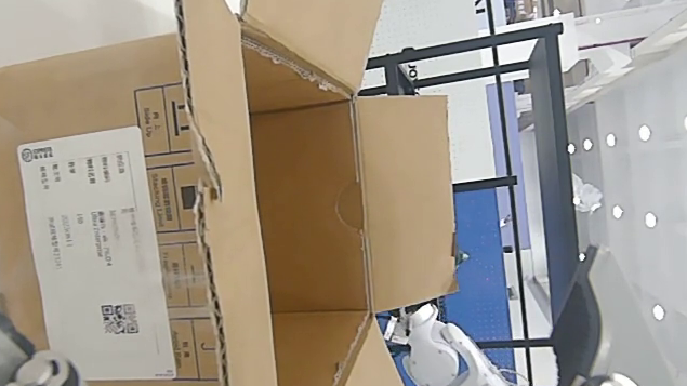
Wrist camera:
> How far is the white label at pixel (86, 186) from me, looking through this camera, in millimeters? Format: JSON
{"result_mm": 263}
